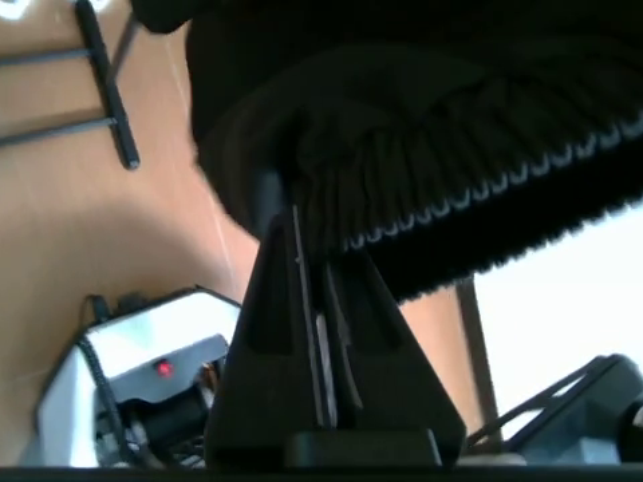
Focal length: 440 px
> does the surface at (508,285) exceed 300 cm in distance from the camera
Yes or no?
no
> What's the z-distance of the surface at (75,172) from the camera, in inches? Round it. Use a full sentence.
From the viewpoint of this photo, the surface at (75,172) is 38 in away.
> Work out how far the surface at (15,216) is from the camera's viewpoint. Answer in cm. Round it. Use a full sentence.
The surface at (15,216) appears at a camera distance of 89 cm.
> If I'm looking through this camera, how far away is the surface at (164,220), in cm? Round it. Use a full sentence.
In this image, the depth of the surface at (164,220) is roughly 107 cm.
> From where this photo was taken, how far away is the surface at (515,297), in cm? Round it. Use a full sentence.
The estimated depth of the surface at (515,297) from the camera is 151 cm.
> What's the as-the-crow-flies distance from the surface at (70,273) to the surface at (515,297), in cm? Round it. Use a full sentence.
Measured point to point, the surface at (70,273) and the surface at (515,297) are 133 cm apart.
